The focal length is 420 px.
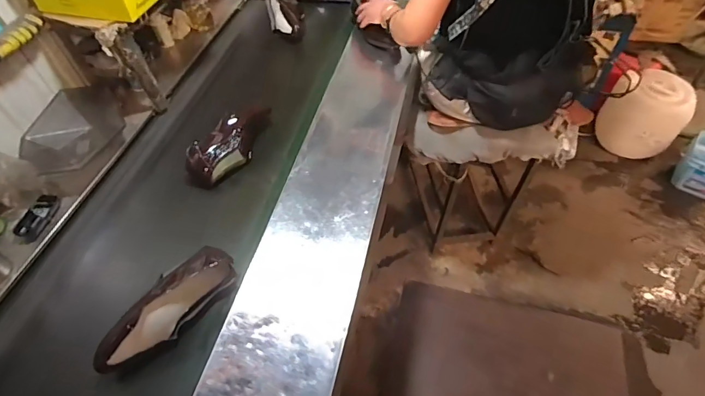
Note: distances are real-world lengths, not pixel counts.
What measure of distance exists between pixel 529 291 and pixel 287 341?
4.526 feet

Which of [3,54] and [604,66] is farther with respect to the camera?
[604,66]

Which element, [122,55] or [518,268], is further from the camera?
[518,268]

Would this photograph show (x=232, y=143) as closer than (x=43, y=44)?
Yes

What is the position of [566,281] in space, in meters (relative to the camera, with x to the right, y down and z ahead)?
(0.936, 0.364, 1.828)

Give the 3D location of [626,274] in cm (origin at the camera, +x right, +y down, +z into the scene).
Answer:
(117.9, 33.0, 180.0)

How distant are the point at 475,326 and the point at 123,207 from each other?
1402 millimetres

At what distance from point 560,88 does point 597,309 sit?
106.7 centimetres

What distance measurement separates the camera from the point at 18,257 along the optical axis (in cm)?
109.7

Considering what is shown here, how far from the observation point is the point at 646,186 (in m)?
2.17

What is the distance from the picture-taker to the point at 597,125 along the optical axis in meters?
2.39

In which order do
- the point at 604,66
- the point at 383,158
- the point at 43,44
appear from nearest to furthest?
the point at 383,158
the point at 43,44
the point at 604,66

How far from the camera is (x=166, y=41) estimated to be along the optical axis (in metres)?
2.07

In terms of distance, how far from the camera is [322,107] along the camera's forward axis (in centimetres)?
127.7

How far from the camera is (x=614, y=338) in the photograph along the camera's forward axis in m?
1.64

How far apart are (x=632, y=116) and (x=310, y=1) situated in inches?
69.82

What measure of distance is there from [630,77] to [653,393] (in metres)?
1.51

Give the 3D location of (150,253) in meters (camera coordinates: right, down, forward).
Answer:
(-0.550, 0.152, 1.138)

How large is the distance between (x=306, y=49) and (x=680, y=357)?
182.6 cm

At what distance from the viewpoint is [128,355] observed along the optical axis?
2.570 feet

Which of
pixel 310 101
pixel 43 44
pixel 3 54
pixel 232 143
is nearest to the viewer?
pixel 232 143

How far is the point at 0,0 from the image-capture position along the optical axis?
168.7cm

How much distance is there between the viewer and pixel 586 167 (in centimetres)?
230.0
